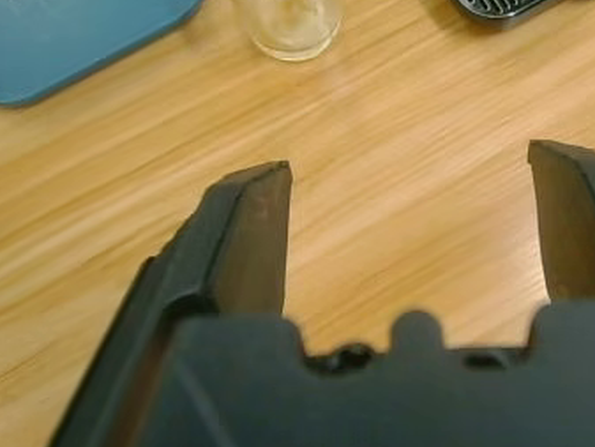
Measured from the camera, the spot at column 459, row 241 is 32.2 cm away.
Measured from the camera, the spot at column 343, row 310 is 32.7 cm away.
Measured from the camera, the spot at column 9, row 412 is 34.8 cm away.
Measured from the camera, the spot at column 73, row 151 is 37.2 cm away.
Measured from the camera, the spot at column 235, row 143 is 35.6 cm away.
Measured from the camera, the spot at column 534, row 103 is 32.9 cm away.
